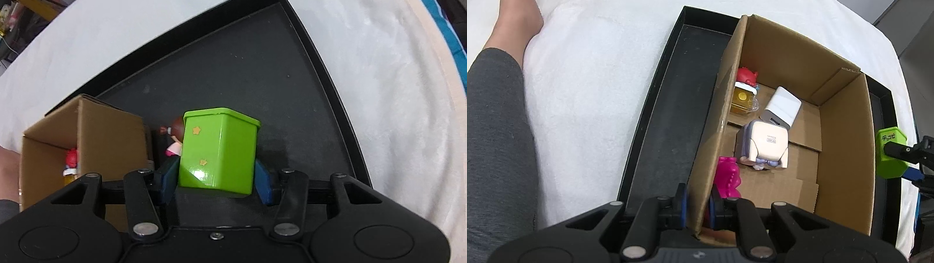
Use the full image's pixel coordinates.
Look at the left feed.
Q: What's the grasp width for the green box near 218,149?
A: My estimate is 40 mm.
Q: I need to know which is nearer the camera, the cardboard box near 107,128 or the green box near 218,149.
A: The closer one is the green box.
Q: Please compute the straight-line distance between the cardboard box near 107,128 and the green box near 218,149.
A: About 107 mm, straight-line.
